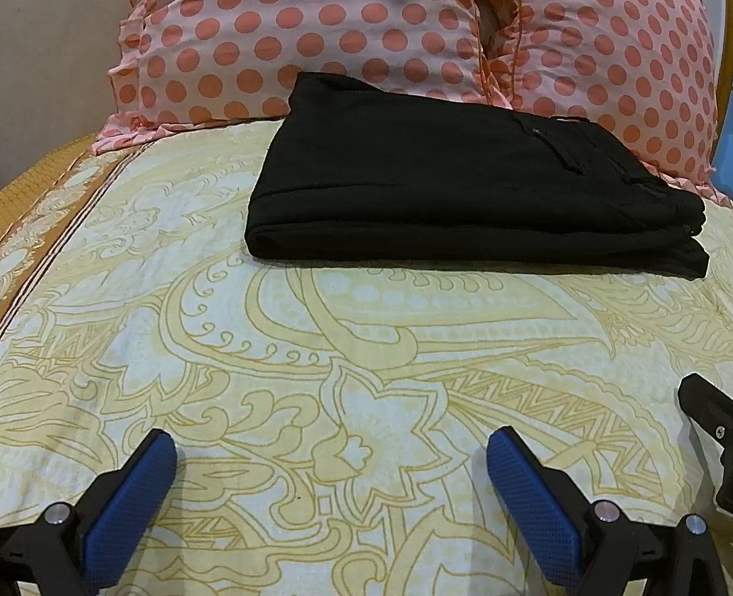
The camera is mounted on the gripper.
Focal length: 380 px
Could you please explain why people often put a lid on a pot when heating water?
A lid keeps heat in, so the water boils faster.

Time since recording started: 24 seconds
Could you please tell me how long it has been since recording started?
24 seconds.

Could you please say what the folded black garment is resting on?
The folded black garment is on the patterned bedsheet.

What's the depth to pixel [152, 250]? Reply in plain English.
That's 182mm.

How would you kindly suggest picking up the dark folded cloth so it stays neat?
Support it from underneath, keeping the folds together.

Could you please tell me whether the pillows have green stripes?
No, they have reddish polka dots.

i need the depth for pixel [503, 148]
Reply in plain English.
Approximately 247mm.

Estimate the distance from the camera to the yellow patterned sheet at [334, 359]. Reply in plain English.
Roughly 133mm from the viewpoint.

